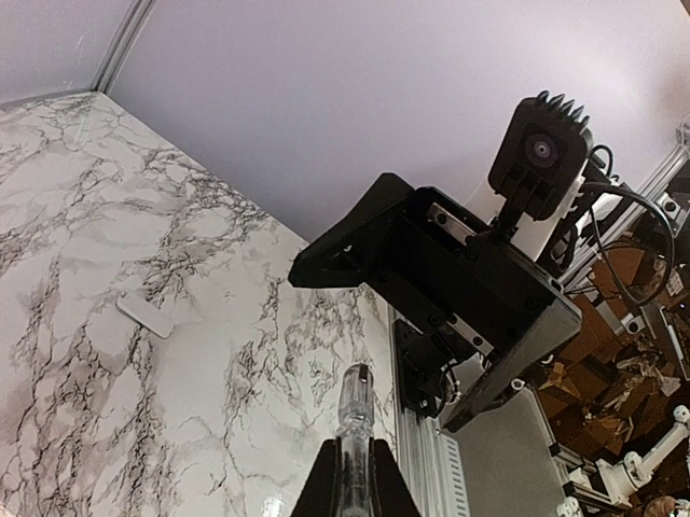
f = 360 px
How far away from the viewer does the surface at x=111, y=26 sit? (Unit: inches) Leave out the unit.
18.1
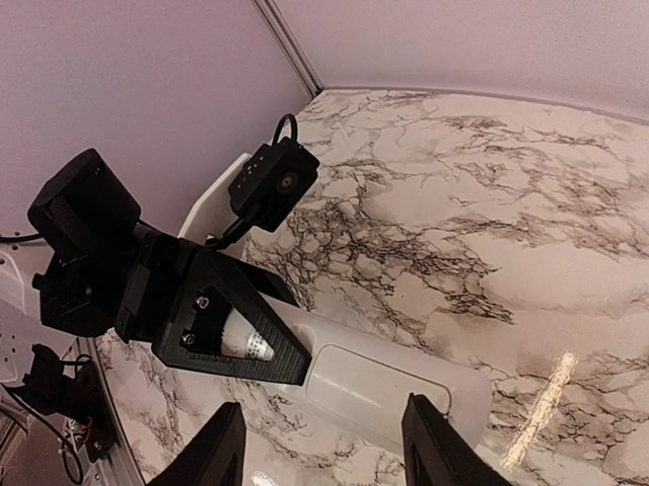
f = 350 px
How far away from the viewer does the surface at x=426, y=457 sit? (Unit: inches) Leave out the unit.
2.9
